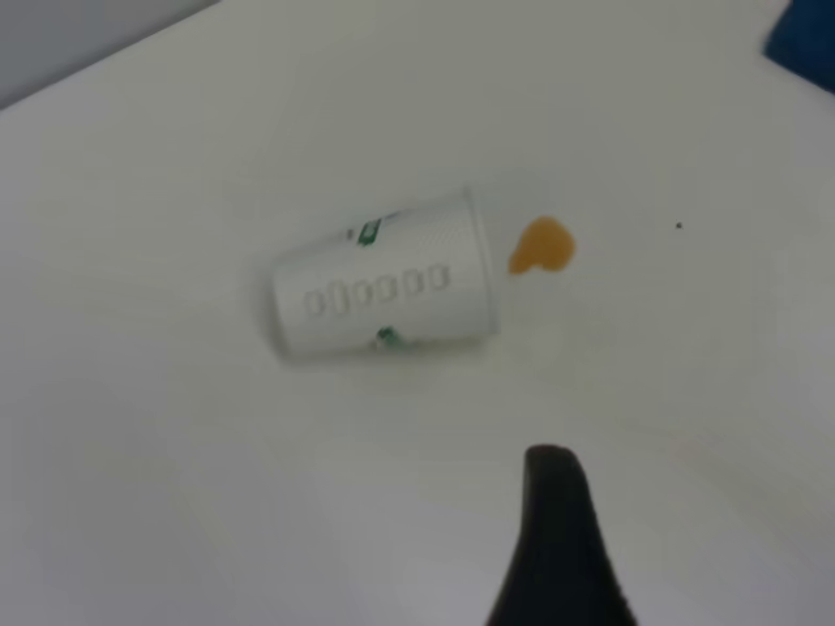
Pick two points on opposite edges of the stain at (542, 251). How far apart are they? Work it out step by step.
True span ≈ 3.6 cm
Endpoints: (520, 240), (568, 264)
Span in the image = √((568 − 520)² + (264 − 240)²) = 54 px
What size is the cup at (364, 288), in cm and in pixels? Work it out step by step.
True span ≈ 12.4 cm
Endpoints: (277, 309), (490, 260)
Span in the image = √((490 − 277)² + (309 − 260)²) = 219 px
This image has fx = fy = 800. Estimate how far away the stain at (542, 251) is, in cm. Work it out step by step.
Distance = focal length × true span ÷ span in the image = 800 × 3.6 ÷ 54 = 53.3 cm
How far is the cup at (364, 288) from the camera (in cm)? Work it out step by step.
Distance = focal length × true span ÷ span in the image = 800 × 12.4 ÷ 219 = 45.3 cm
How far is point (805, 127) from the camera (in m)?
0.581
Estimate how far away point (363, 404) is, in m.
0.491
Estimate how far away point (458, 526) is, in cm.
46.5
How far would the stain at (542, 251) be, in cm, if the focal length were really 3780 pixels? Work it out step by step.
Distance = focal length × true span ÷ span in the image = 3780 × 3.6 ÷ 54 = 252.0 cm
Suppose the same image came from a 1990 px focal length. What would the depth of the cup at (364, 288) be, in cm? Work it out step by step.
Distance = focal length × true span ÷ span in the image = 1990 × 12.4 ÷ 219 = 112.7 cm
